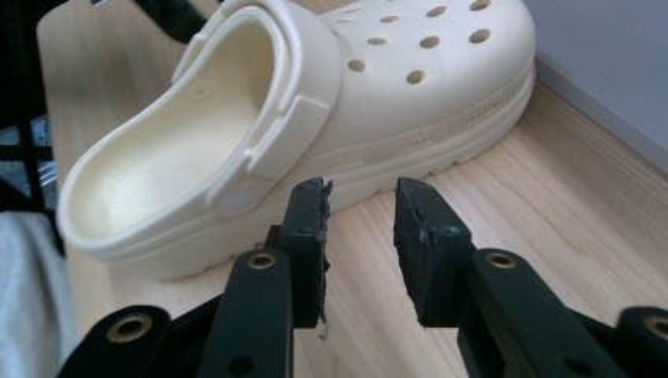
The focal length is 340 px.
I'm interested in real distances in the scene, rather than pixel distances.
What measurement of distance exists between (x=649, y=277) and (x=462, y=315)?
0.137m

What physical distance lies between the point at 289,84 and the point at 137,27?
0.935ft

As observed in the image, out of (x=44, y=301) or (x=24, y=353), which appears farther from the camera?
(x=44, y=301)

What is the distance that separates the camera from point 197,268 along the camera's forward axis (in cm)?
19.0

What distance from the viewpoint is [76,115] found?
0.283 m

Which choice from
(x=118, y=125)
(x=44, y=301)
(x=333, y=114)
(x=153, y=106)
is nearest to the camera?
(x=333, y=114)

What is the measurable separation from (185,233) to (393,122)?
0.363ft

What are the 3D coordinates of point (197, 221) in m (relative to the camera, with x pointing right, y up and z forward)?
(-0.063, -0.015, 0.159)

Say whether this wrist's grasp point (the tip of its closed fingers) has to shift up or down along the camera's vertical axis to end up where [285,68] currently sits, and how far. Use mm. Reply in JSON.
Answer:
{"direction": "up", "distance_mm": 51}

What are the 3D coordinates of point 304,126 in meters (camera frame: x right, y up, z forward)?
(-0.011, 0.024, 0.131)

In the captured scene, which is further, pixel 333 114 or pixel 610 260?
pixel 610 260

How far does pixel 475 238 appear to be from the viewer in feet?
0.578

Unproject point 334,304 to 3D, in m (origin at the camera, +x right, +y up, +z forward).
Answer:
(0.001, -0.060, 0.175)

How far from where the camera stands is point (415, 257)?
0.285 ft

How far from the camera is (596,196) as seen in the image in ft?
0.569

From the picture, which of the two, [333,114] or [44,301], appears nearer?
[333,114]

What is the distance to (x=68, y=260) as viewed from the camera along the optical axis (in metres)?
0.220

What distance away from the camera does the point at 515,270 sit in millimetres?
69

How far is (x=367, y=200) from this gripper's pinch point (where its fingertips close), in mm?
86

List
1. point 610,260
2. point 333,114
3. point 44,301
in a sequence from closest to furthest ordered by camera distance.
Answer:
point 333,114
point 610,260
point 44,301

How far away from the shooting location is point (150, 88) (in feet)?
0.914

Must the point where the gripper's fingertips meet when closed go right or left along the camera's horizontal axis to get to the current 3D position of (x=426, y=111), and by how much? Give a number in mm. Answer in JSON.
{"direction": "right", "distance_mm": 34}

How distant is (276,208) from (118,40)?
0.272m

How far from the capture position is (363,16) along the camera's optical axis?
0.187 metres

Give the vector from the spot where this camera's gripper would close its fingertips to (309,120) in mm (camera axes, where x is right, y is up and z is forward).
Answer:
(-18, 32, 18)

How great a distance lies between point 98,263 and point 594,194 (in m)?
0.289

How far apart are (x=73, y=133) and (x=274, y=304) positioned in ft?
0.983
